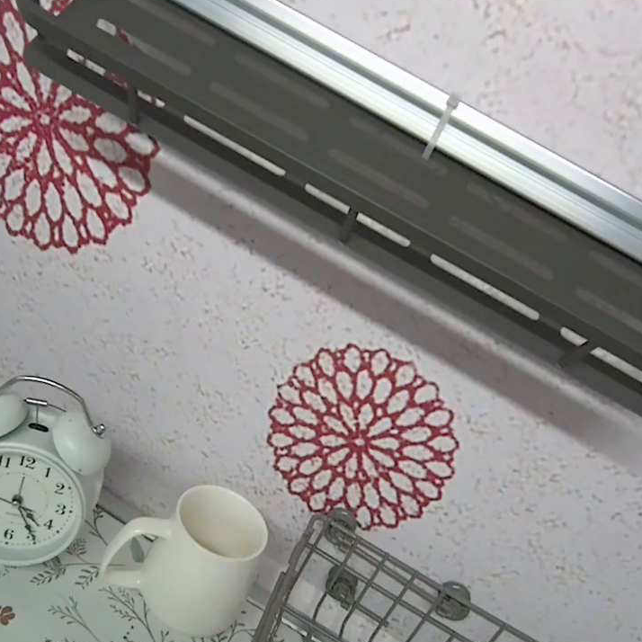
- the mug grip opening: 10.9 cm
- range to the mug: 47.3 cm
